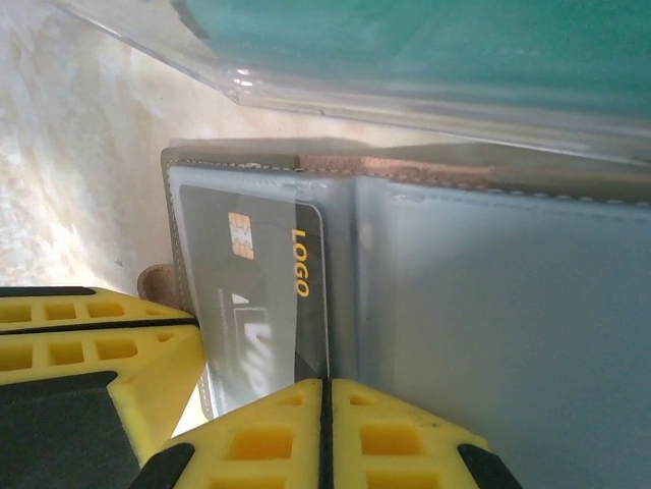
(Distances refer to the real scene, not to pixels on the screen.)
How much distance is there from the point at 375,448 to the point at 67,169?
7.22 inches

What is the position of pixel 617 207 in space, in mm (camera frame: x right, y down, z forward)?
(39, -6, 53)

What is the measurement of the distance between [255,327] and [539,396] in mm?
67

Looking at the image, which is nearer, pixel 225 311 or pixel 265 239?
pixel 265 239

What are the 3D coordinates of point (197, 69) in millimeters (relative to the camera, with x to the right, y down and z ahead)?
(-34, -48, 107)

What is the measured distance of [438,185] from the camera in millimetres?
69

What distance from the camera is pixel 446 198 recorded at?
0.067m

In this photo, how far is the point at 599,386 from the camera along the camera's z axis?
0.194 feet

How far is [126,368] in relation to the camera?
0.335 ft

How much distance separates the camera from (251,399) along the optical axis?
0.116 m

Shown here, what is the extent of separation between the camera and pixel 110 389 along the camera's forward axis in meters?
0.094

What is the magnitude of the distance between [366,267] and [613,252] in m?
0.041

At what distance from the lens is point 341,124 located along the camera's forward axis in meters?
0.084

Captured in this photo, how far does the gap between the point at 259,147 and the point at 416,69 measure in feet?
0.153

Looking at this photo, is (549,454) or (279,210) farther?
(279,210)

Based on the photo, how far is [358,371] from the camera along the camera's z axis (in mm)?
90

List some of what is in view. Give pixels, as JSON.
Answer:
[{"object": "clear plastic case", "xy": [407, 71]}]

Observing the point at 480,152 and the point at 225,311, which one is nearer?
the point at 480,152
